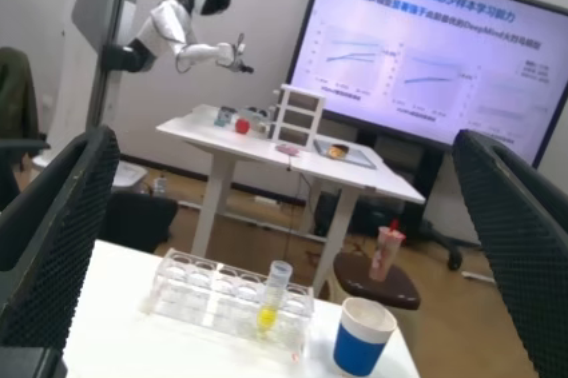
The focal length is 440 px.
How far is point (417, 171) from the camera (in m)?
3.277
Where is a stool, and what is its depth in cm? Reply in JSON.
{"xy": [392, 291], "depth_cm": 146.2}
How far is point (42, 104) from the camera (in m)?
3.631
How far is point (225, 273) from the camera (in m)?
0.719
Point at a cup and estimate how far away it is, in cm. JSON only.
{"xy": [368, 322], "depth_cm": 62.4}
